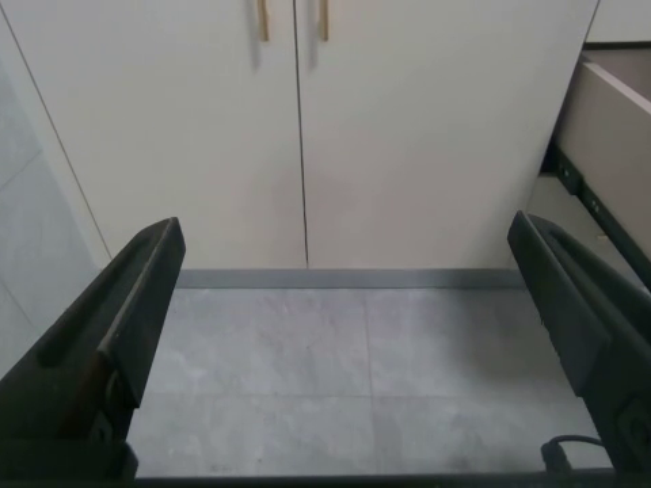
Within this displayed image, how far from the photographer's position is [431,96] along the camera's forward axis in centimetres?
68.1

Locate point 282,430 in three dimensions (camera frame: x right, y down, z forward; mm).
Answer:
(-76, 327, 759)

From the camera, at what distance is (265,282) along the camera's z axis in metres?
1.014

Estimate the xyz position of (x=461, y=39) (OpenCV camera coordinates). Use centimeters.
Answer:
(19.3, -29.0, 62.7)

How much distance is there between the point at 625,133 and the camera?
56.8cm

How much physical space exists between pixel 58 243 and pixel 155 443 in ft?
1.279

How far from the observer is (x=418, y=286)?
102.7cm

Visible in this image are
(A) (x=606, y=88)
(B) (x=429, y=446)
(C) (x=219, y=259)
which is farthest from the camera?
(C) (x=219, y=259)

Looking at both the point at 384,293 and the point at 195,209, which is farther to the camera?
the point at 384,293

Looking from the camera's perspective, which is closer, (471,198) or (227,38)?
(227,38)

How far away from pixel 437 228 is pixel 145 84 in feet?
1.862

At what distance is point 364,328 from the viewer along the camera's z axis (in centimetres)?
93.8

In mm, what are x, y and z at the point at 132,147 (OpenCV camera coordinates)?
(-323, -161, 721)

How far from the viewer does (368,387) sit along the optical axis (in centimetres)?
82.9

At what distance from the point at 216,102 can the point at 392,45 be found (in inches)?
10.91

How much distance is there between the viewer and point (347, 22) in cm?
60.8

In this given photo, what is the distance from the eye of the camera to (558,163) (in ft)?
2.385

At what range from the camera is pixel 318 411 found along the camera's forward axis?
0.789m

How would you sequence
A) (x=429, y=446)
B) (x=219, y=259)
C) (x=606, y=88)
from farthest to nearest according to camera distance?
(x=219, y=259)
(x=429, y=446)
(x=606, y=88)

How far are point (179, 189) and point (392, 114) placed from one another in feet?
1.280

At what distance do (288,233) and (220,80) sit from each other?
1.030 ft

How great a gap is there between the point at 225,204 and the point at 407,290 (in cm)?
47.2

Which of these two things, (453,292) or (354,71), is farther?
(453,292)
